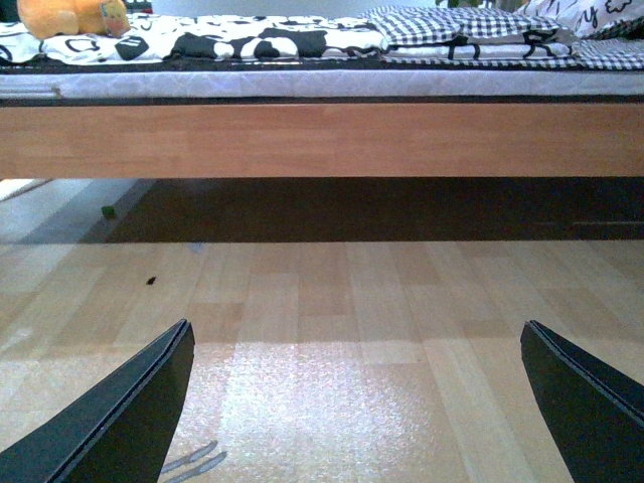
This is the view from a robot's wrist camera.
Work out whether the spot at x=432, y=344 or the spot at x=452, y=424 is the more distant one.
The spot at x=432, y=344
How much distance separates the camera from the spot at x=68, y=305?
95.8 centimetres
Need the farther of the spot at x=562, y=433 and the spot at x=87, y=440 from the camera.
The spot at x=562, y=433
